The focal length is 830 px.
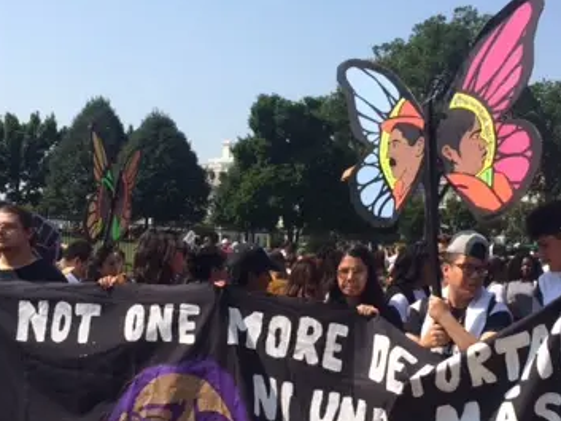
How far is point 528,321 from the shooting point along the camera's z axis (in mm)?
3388

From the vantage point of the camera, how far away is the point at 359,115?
18.6 feet

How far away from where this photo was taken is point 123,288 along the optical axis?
4200 millimetres

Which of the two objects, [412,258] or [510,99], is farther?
[412,258]

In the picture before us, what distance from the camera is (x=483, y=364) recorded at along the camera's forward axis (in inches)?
136

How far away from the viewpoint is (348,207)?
53.7 m

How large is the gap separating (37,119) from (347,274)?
66.8 m

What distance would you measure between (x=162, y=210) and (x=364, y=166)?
172 ft

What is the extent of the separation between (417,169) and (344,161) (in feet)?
164

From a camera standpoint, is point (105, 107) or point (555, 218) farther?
point (105, 107)

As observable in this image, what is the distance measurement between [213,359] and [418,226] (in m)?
44.3

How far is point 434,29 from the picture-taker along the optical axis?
2269 inches

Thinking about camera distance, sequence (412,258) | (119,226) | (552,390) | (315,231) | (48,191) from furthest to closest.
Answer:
1. (48,191)
2. (315,231)
3. (119,226)
4. (412,258)
5. (552,390)

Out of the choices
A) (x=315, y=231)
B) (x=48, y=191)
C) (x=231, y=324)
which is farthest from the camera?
(x=48, y=191)

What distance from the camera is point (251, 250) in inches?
211

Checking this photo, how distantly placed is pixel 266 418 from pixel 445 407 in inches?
33.3

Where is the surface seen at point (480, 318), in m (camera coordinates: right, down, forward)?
(0.96, 0.52, 3.88)

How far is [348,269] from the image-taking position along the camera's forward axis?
185 inches

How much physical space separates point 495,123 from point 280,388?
1.94 meters

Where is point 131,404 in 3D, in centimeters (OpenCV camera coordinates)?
(-73, 95, 405)

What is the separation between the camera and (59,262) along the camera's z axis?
329 inches

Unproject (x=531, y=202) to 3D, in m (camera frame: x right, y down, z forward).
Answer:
(18.23, -0.60, 59.20)

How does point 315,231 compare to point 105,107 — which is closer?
point 315,231
